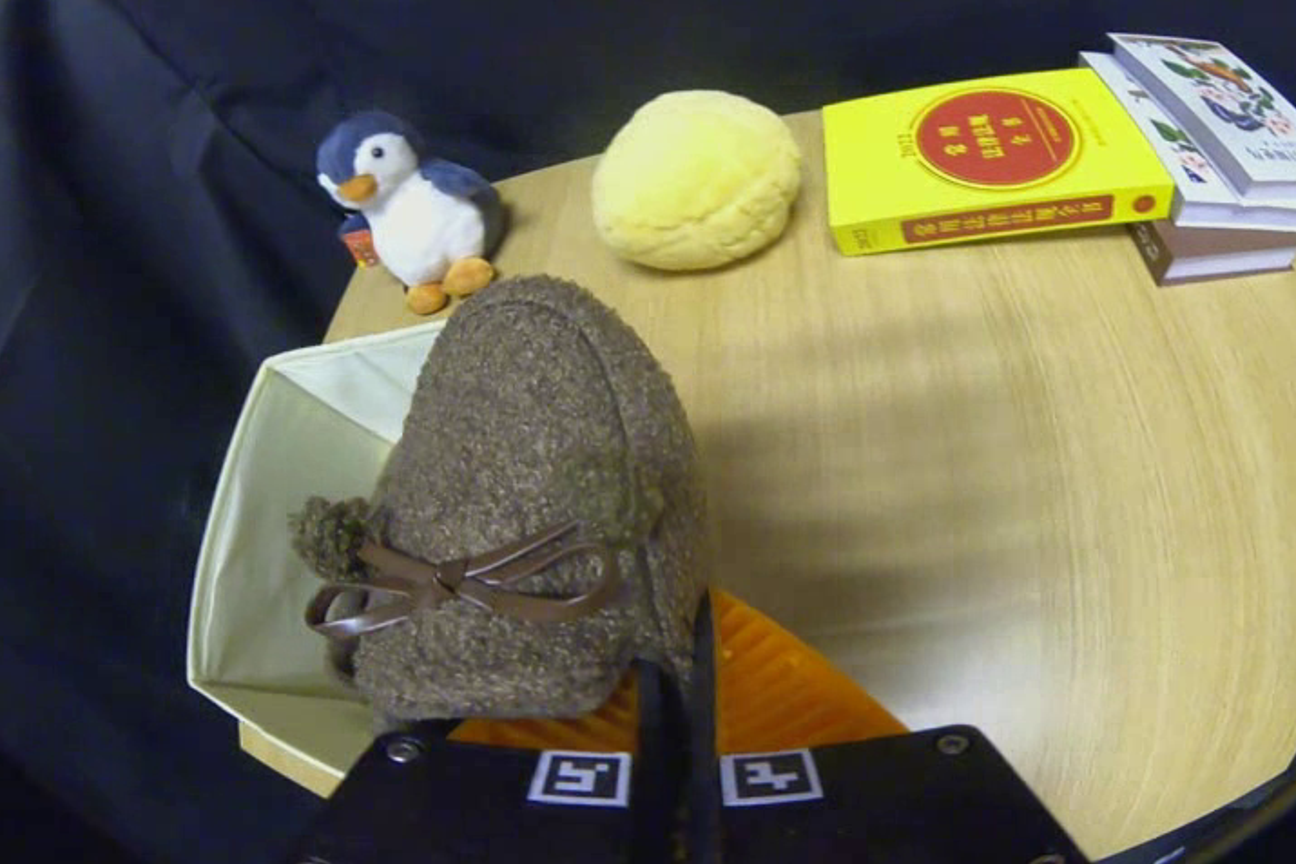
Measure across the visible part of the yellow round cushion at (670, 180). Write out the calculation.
Physical size ≈ 15.7 cm
Edges: (593, 180), (798, 180)
Size in the image = 798 − 593 = 205 px
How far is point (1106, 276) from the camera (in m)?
0.360
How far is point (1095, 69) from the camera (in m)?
0.397
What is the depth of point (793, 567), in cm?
34.1
